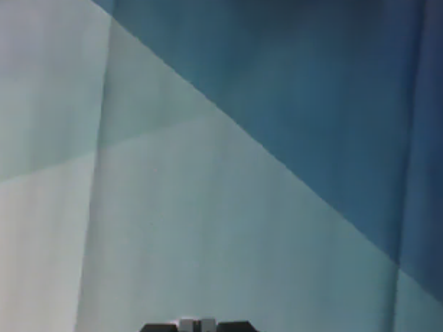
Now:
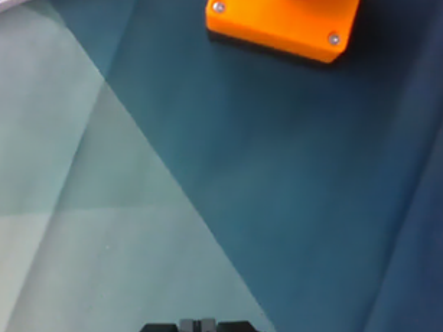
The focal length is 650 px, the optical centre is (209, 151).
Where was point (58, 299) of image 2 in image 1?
[122, 229]
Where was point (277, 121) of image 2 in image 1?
[280, 16]
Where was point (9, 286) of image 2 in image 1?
[73, 229]
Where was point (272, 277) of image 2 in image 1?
[312, 158]
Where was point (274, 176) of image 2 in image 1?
[291, 66]
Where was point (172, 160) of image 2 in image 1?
[194, 76]
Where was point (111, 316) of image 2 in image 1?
[176, 232]
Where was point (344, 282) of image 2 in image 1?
[378, 145]
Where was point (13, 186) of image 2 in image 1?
[53, 137]
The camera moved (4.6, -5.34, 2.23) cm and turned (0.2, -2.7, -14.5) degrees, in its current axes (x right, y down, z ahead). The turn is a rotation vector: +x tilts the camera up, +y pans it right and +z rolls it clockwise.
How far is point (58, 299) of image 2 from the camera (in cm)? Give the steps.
Match in image 1: (122, 229)
Lens distortion: small
With the camera's turn undone = (122, 229) rotated by (-0.2, 2.7, 14.5) degrees = (136, 211)
Parallax in y = 211 - 299 = -88 px
Pixels from centre = 211 - 151 = 60 px
Depth = (focal length × move down - pixels from centre × move ahead) / parallax = (650 × (-5.34) - 60 × 2.23) / (-88) = (-3471 - 133.8) / (-88) = -3604.8 / (-88) = 41.0 cm
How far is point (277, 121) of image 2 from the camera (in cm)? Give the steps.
Match in image 1: (280, 16)
Lens distortion: small
With the camera's turn undone = (280, 16) rotated by (-0.2, 2.7, 14.5) degrees = (342, 43)
Parallax in y = 43 - 121 = -78 px
Pixels from centre = 43 - 151 = -108 px
Depth = (focal length × move down - pixels from centre × move ahead) / parallax = (650 × (-5.34) - (-108) × 2.23) / (-78) = (-3471 - (-240.84)) / (-78) = -3230.16 / (-78) = 41.4 cm
